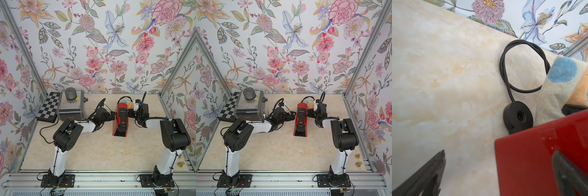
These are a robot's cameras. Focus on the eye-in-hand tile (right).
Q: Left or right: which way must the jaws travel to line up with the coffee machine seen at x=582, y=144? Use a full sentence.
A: Measured against the claw, the coffee machine seen at x=582, y=144 lies right.
